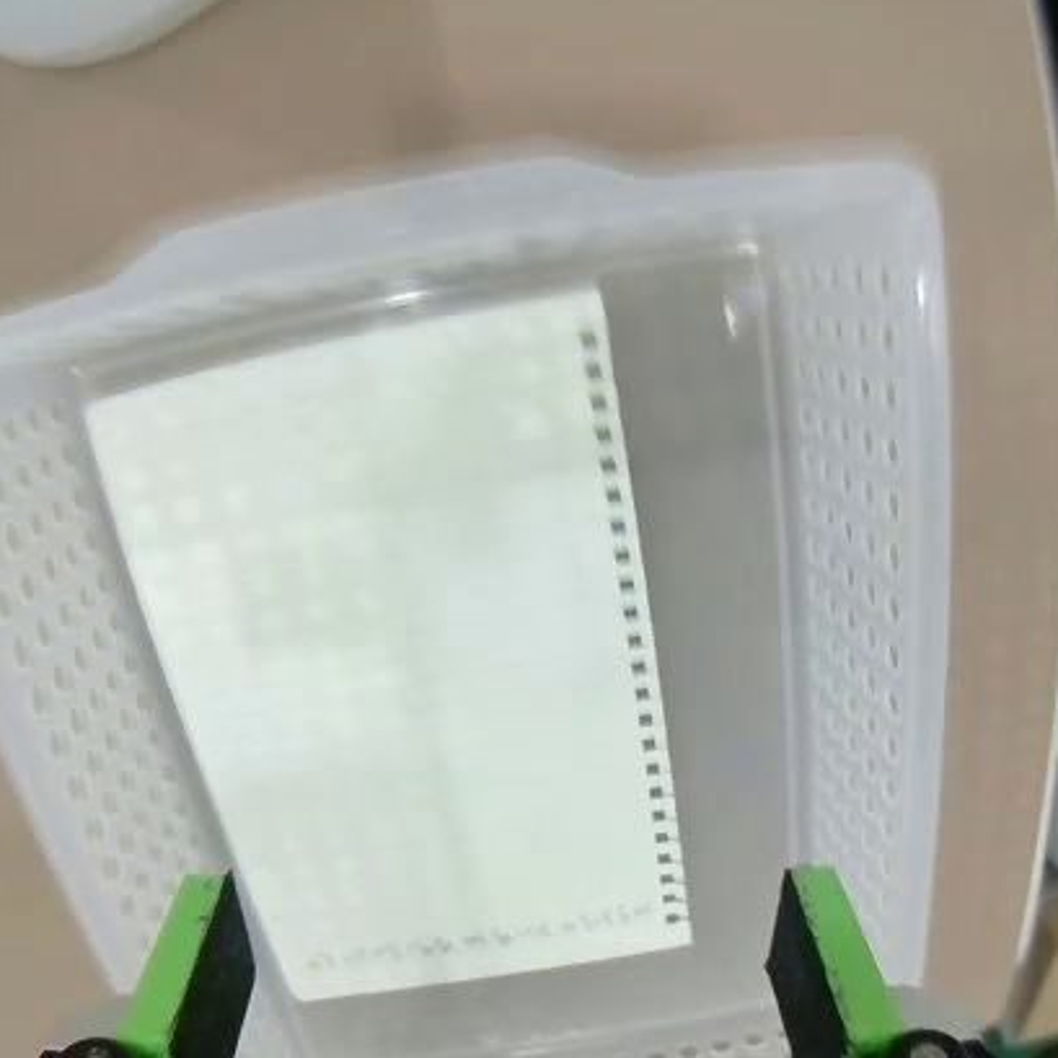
The camera sees the basket at pixel (854,503) at a depth of 21.6cm.
To fit around the paper at pixel (389,635), the fingers should spread 13.9cm.
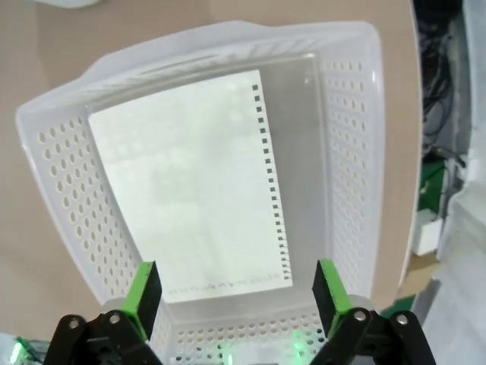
The camera sees the paper at pixel (190,190) at a depth of 22.7cm.
